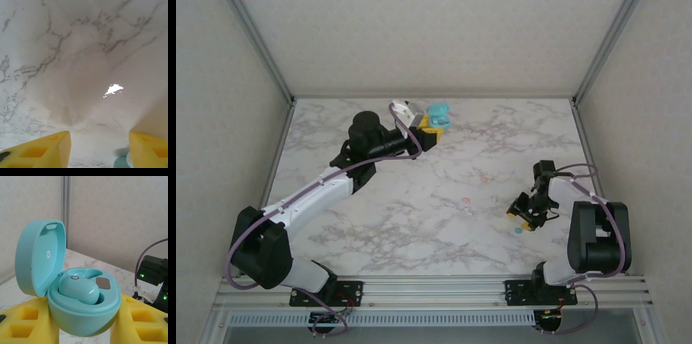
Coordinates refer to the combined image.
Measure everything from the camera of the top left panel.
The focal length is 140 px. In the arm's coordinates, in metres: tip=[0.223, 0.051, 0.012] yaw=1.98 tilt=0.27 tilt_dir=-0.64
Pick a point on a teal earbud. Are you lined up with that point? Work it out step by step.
Teal earbud: at (122, 162)
Spot straight below the gripper: (103, 132)
Gap right in the image ≈ 0.017 m
Gap up in the image ≈ -0.027 m
Image right, in the arm's axes = (cos(yaw), sin(yaw)) = (cos(1.98), sin(1.98)) = (-0.398, 0.917)
Image up, in the arm's axes = (-sin(yaw), cos(yaw)) = (-0.917, -0.398)
Move = gap right * image right + gap up * image up = 0.017 * (-0.398, 0.917) + (-0.027) * (-0.917, -0.398) = (0.018, 0.026) m
Target = tip + move = (0.223, 0.051) + (0.018, 0.026) = (0.241, 0.077) m
Distance to move = sqrt(0.018^2 + 0.026^2) = 0.032 m
Lined up (within 0.02 m)? 0.032 >= 0.02, so no
